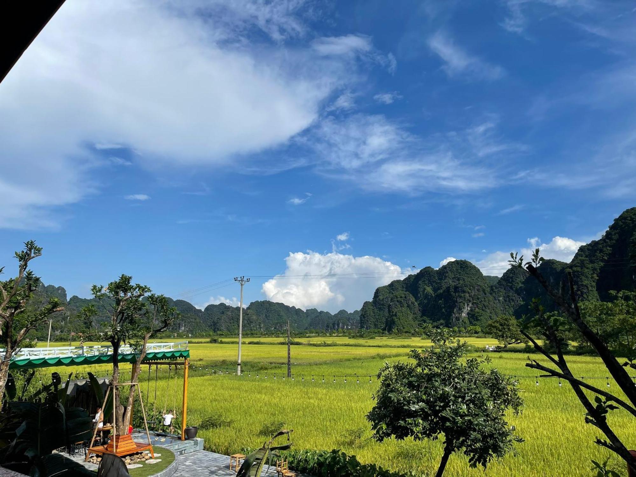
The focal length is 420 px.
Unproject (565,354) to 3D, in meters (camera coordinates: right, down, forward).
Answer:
(23.37, 10.96, 39.53)

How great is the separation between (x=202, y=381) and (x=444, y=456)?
71.9 ft

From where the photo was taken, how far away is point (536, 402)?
18.3 metres

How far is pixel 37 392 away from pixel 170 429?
394 inches

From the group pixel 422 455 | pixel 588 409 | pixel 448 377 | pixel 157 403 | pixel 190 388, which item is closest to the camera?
pixel 588 409

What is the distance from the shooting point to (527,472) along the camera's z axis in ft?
30.8

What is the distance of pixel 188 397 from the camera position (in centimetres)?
2069

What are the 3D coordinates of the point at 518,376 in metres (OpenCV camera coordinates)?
(12.27, 8.44, 25.62)

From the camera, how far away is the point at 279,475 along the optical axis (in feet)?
30.7

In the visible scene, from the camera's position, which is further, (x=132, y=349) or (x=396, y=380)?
(x=132, y=349)

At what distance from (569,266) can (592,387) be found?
74.2 m

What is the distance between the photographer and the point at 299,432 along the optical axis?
13367mm

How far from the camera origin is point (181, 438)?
12.6 metres

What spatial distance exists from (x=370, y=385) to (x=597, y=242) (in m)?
66.5

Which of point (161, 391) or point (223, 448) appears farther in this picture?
point (161, 391)

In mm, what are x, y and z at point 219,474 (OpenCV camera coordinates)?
(-2272, 5451, 9680)

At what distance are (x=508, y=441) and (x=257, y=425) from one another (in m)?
9.38

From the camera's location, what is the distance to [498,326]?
49594mm

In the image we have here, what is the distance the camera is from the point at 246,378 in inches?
1097

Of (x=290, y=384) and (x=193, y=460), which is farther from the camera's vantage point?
(x=290, y=384)

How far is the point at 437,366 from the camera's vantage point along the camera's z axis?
24.5 ft

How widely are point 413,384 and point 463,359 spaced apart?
2739 cm

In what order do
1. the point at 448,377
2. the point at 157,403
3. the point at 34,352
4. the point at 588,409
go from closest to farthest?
the point at 588,409
the point at 448,377
the point at 34,352
the point at 157,403
